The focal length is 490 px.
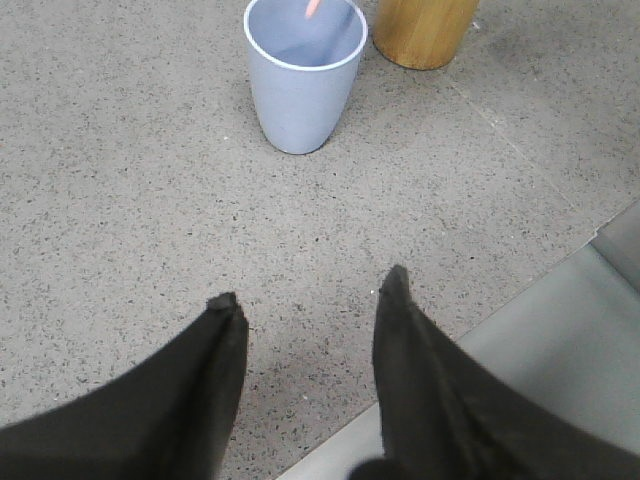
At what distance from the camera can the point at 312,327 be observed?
326 mm

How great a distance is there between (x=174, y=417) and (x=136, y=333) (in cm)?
26.5

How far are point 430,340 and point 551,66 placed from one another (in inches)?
18.01

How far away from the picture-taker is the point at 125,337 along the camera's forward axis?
1.019ft

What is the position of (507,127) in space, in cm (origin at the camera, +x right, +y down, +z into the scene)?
(16.2, -7.8, 42.8)

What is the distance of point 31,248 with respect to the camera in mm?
332

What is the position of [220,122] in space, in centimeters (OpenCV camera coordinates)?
(-8.1, -7.7, 39.8)

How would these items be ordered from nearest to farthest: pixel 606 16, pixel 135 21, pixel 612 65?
pixel 135 21, pixel 612 65, pixel 606 16

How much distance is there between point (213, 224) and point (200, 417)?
0.918 feet

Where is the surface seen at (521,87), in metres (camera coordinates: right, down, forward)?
(0.184, -0.120, 0.453)

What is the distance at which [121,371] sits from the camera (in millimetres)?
301

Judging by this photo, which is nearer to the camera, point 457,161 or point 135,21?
point 457,161

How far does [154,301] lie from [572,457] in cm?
29.8

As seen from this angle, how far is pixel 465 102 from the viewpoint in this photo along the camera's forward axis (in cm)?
43.7

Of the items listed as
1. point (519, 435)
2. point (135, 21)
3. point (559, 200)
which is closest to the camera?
point (519, 435)

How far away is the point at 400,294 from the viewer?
0.375ft

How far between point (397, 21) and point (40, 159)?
30.3 cm

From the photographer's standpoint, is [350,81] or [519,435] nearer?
[519,435]

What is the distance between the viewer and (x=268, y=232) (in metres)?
0.36

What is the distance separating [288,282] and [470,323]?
5.05 inches

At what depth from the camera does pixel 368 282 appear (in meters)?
0.34

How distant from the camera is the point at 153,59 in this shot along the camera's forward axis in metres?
0.42
